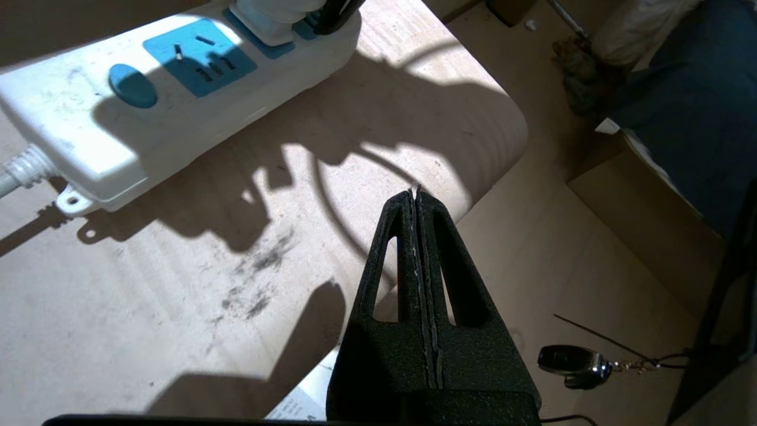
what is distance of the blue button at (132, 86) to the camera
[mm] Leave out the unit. 148
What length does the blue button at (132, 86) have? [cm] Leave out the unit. 2.0
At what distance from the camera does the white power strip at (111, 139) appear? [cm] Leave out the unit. 14.1
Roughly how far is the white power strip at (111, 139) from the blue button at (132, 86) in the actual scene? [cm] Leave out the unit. 2.3
